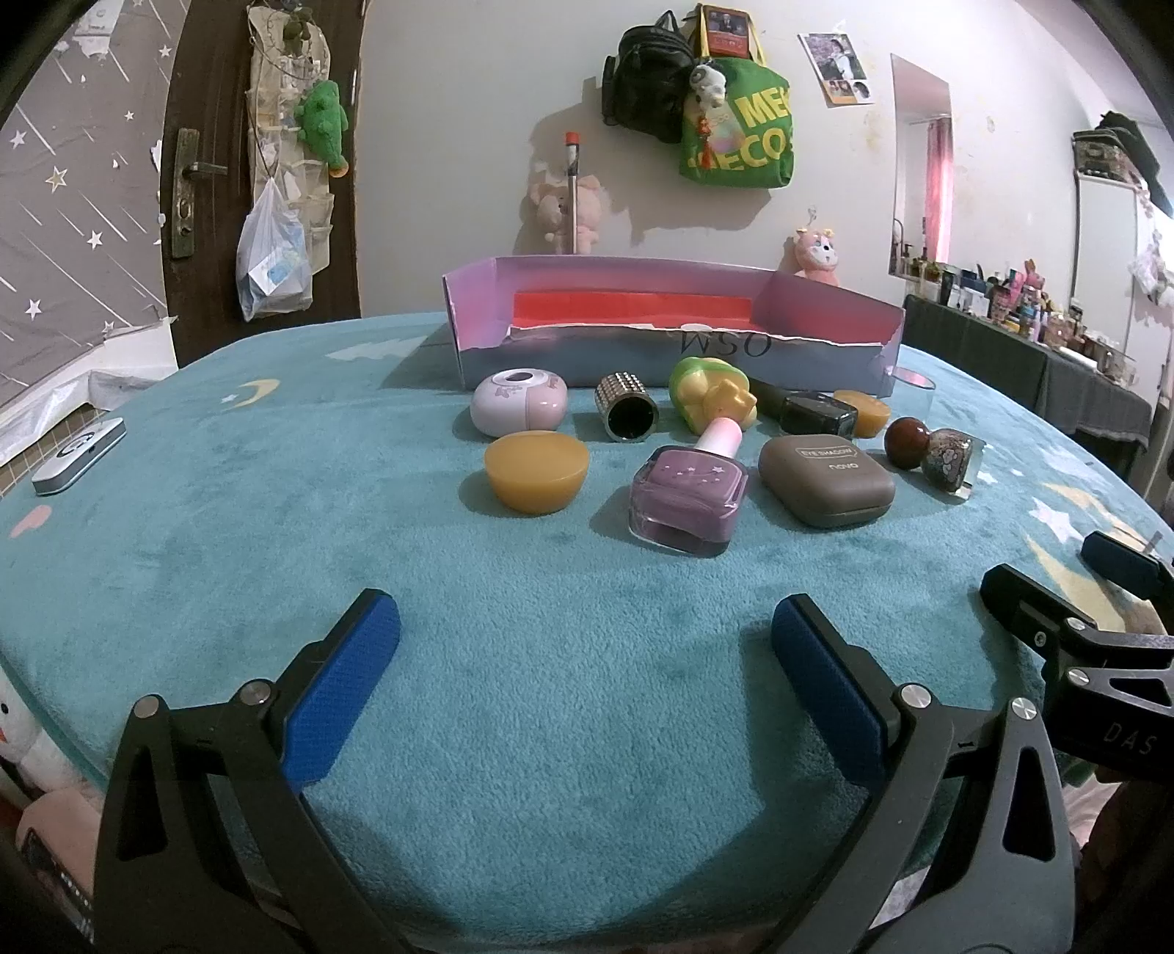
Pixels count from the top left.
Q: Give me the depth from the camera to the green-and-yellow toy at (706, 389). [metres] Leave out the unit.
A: 0.200
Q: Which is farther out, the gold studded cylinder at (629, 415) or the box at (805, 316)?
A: box
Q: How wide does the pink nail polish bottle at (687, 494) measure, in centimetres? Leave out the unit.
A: 3.4
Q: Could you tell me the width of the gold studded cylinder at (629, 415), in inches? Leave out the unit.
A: 0.9
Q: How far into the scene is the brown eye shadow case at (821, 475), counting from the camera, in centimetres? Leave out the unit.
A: 14.6
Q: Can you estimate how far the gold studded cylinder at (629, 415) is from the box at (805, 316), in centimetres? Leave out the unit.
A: 30.0
